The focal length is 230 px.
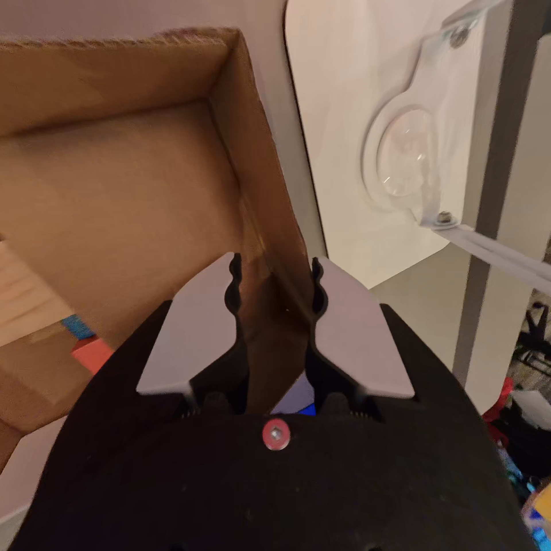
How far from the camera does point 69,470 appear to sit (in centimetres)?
4.7

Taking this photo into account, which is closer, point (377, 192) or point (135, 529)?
point (135, 529)

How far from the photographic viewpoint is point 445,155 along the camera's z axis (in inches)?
8.24

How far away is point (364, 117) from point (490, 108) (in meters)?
0.150

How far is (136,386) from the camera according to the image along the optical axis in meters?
0.061

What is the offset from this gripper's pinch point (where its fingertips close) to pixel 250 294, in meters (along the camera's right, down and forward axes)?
(-0.019, 0.024, 0.028)

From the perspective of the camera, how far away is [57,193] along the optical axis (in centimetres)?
9.1

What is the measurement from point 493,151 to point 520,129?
40 mm

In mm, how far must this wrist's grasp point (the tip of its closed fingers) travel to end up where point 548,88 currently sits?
347

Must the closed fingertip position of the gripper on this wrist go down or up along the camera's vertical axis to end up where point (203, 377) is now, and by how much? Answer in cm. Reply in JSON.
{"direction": "down", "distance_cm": 3.9}

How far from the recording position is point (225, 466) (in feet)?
0.146

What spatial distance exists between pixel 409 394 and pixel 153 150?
14.1 centimetres

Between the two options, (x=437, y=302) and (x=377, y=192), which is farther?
(x=437, y=302)

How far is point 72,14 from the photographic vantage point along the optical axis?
0.338ft

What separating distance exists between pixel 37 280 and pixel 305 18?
195 millimetres

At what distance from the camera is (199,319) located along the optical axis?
0.083 metres

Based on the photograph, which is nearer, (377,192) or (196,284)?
(196,284)

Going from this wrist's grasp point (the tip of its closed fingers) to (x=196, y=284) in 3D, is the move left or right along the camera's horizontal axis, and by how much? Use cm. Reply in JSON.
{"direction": "left", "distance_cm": 3.4}

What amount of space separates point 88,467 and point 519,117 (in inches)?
15.66

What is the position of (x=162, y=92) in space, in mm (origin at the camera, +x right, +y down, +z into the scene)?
(-48, -79, 99)

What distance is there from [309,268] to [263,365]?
2.94 inches

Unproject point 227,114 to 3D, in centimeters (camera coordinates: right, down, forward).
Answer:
(-2.4, -8.2, 11.8)

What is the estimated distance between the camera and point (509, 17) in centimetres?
18.9

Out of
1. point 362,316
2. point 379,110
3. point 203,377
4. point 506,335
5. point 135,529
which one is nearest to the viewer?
point 135,529

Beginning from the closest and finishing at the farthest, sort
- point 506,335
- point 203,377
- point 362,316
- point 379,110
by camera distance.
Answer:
1. point 203,377
2. point 362,316
3. point 379,110
4. point 506,335

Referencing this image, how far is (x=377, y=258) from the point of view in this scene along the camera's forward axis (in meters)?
0.227

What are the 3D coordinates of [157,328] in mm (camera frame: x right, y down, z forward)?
(-40, 18, 79)
